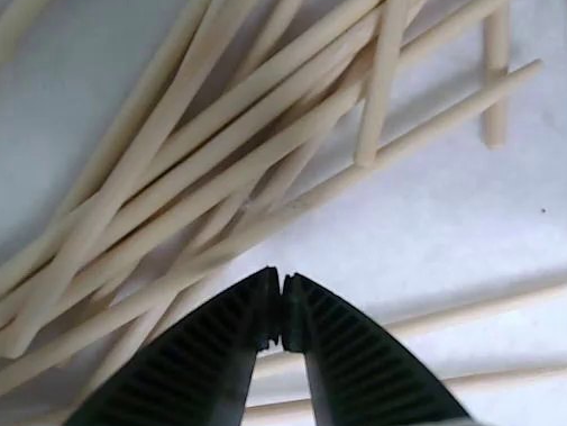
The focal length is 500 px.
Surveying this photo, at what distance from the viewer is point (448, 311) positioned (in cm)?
15.1

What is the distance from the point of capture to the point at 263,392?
5.83 inches

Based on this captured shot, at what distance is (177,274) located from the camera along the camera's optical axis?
0.437ft

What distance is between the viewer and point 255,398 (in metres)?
0.148

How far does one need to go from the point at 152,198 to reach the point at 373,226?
6.1 cm

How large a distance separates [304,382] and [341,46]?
95mm

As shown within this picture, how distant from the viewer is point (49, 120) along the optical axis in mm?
130

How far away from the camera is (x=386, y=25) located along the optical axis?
0.410 feet

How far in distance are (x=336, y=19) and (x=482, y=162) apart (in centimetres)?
5.9

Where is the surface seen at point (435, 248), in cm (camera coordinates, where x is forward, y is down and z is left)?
(14.8, 1.1, -4.5)

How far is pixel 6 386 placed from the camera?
0.129m

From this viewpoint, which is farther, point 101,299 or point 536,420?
point 536,420

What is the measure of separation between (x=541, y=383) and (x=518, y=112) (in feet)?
0.288

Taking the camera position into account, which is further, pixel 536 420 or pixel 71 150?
pixel 536 420

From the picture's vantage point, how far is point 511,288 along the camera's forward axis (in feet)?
0.503

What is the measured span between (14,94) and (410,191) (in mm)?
106

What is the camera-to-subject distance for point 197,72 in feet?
0.409

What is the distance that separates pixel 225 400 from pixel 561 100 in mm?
127

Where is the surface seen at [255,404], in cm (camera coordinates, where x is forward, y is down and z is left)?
(14.9, 5.6, 0.8)

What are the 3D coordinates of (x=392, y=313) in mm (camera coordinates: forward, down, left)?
(150, 30, -33)
